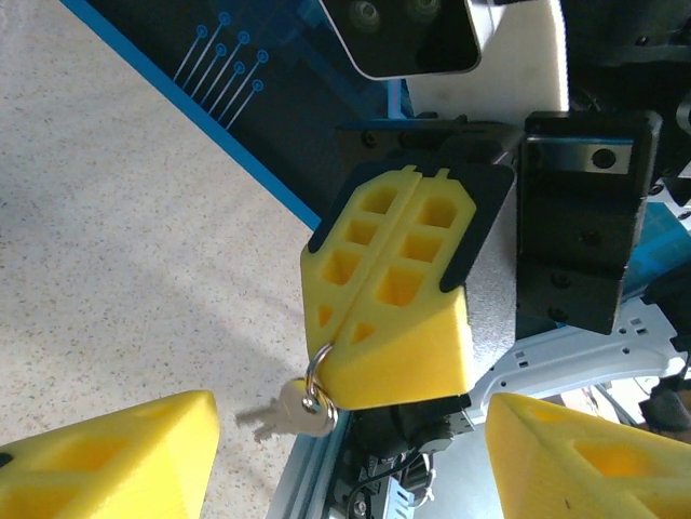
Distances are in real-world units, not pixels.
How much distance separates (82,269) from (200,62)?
41.4 centimetres

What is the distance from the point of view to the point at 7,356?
31.4 centimetres

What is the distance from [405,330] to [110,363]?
351 millimetres

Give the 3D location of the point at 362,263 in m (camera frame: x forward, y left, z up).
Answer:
(0.110, -0.004, -0.001)

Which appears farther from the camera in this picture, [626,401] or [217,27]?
[626,401]

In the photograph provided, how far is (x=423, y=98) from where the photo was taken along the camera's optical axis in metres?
0.147

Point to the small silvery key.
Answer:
(283,411)

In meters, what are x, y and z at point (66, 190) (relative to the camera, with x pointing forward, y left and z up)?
(0.425, 0.285, 0.069)

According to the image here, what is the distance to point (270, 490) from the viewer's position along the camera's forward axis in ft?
1.286

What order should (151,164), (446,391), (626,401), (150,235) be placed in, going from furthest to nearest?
(626,401) → (151,164) → (150,235) → (446,391)

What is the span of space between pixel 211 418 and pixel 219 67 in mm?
672

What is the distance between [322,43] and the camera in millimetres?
597

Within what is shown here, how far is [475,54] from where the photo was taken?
0.114 meters

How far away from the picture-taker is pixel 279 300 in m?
0.544

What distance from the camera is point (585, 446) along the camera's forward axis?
6.8cm

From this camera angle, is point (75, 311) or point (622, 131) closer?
point (622, 131)

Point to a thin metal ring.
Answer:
[312,378]

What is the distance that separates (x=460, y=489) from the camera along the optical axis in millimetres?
566

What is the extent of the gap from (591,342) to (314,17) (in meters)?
0.531
